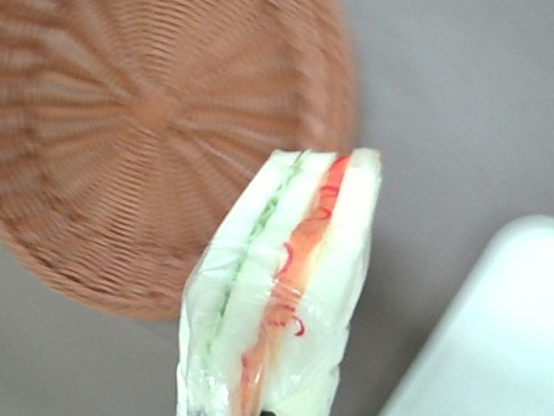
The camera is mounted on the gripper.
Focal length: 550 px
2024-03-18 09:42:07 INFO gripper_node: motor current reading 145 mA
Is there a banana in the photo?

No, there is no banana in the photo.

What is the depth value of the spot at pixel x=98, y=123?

about 42.7 centimetres

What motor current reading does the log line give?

145 mA

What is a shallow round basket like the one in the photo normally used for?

It is normally used for holding or serving items such as bread or fruit.

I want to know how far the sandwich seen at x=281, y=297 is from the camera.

about 15.8 centimetres

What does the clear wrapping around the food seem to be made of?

Thin transparent plastic

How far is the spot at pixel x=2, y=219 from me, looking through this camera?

about 40.8 centimetres

